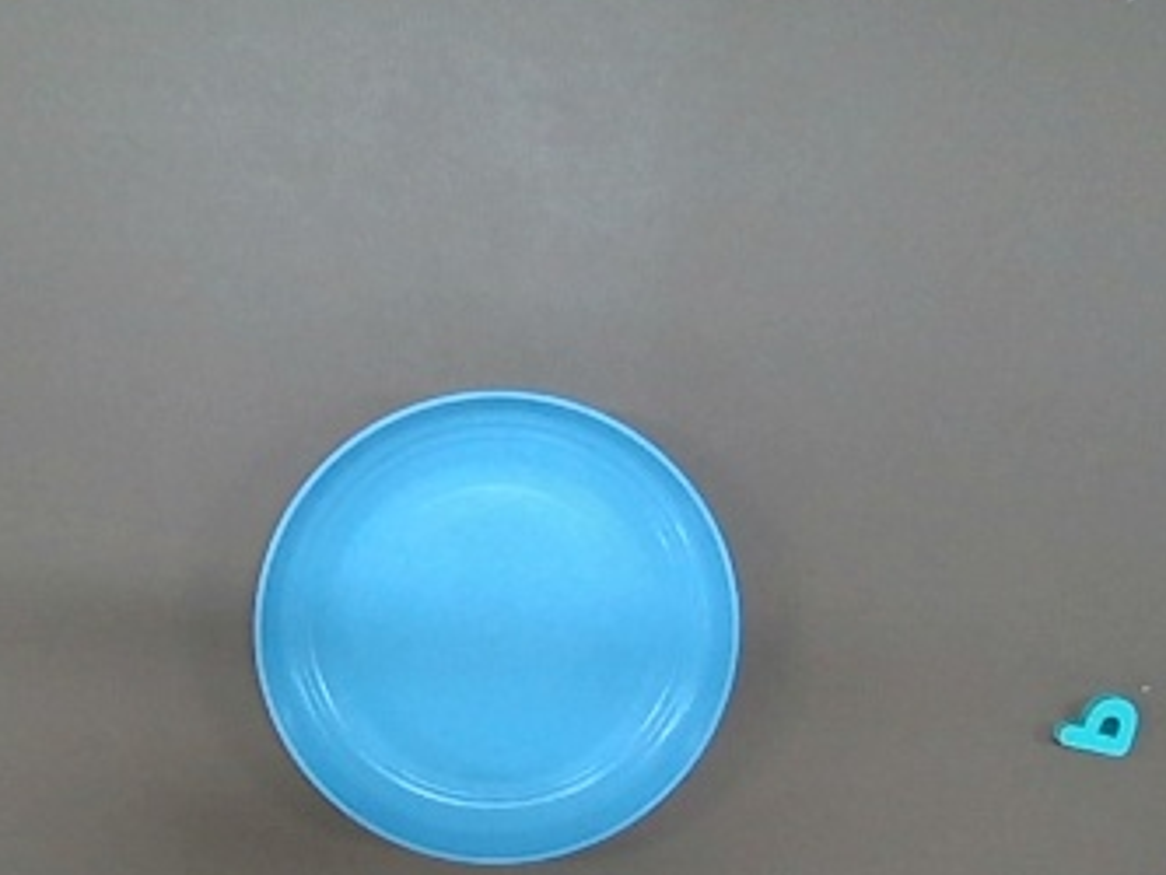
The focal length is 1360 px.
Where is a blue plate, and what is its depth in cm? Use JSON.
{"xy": [498, 628], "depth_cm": 56.8}
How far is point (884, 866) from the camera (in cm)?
59.7
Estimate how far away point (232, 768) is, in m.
0.586
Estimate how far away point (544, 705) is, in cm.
57.4
